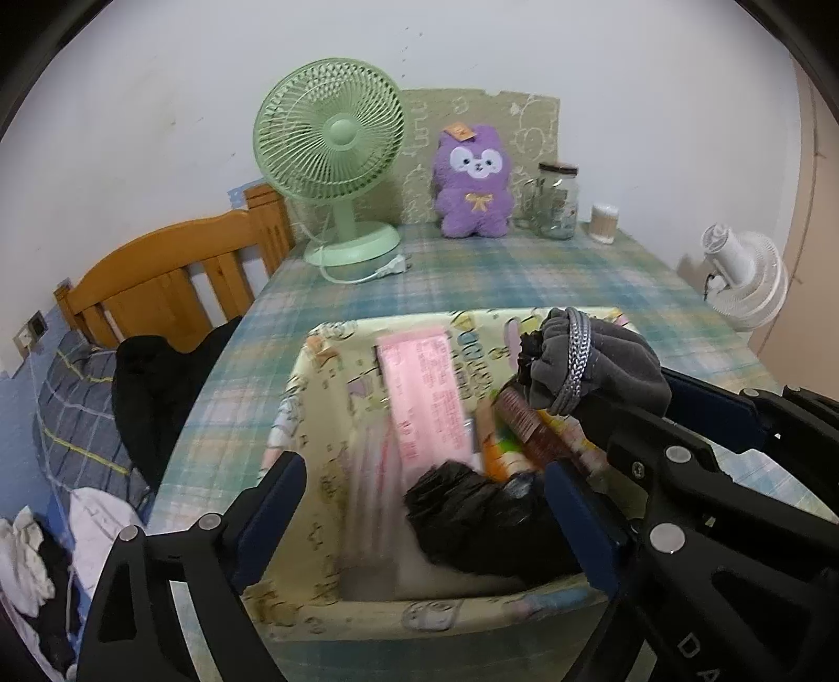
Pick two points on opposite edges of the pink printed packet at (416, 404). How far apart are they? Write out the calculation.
Actual size ≈ 3.9 cm
Edges: (390, 410), (459, 396)
Apparent size = sqrt((459 - 390)^2 + (410 - 396)^2) = 70 px
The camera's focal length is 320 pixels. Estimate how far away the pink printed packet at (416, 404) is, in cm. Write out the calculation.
Distance = focal length * actual size / apparent size = 320 * 3.9 / 70 = 17.8 cm
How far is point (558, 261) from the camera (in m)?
0.45
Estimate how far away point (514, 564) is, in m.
0.12
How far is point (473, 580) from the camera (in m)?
0.13
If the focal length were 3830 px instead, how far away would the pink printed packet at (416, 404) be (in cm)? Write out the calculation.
Distance = focal length * actual size / apparent size = 3830 * 3.9 / 70 = 213.4 cm
